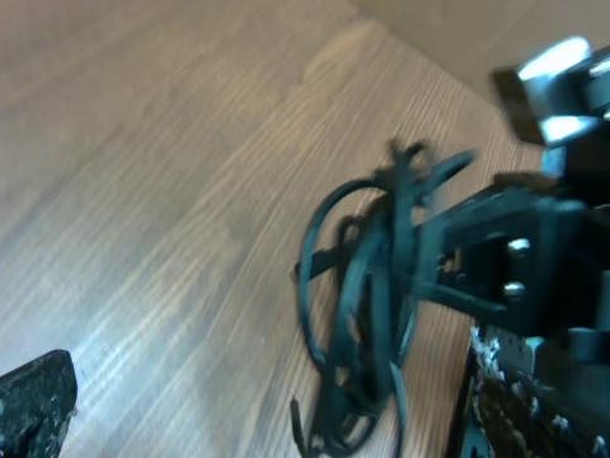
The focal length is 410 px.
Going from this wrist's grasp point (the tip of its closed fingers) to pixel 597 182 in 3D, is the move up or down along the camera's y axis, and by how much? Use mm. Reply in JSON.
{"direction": "up", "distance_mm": 55}

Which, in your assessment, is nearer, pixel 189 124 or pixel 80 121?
pixel 80 121

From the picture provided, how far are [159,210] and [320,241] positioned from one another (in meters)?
0.186

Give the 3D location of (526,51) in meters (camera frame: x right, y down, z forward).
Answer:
(0.366, -0.294, 0.697)

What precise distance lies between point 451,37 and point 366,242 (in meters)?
0.670

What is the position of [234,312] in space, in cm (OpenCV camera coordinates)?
(-7.1, 8.3, 41.2)

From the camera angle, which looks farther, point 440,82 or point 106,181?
point 440,82

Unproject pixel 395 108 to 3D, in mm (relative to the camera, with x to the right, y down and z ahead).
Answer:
(143, -191, 663)

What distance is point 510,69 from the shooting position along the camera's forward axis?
18.8 cm

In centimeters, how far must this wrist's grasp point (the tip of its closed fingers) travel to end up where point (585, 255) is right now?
14.9

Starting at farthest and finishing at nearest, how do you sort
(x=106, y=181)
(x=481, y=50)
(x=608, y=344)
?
(x=481, y=50) → (x=106, y=181) → (x=608, y=344)

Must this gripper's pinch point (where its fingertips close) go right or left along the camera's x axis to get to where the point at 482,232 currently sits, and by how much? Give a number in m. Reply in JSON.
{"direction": "right", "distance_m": 0.086}

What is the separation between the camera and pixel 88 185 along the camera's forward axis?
0.409 metres

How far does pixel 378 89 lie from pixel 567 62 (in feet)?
1.713

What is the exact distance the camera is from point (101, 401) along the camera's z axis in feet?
1.090

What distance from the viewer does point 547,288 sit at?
18.8cm

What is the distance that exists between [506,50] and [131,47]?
0.596 meters

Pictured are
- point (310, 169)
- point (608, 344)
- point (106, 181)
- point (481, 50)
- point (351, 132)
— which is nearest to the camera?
point (608, 344)

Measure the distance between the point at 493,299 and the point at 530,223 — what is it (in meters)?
0.042

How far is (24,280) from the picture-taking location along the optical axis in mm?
348

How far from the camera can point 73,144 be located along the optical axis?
1.381ft

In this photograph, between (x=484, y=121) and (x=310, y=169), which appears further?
(x=484, y=121)

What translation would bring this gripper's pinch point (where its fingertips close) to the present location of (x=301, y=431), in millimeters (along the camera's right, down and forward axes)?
(2, 157, 292)

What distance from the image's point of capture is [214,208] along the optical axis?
45.5 cm

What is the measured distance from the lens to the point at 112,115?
45.5 cm

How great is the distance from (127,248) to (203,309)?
3.77 inches

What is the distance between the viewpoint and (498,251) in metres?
0.198
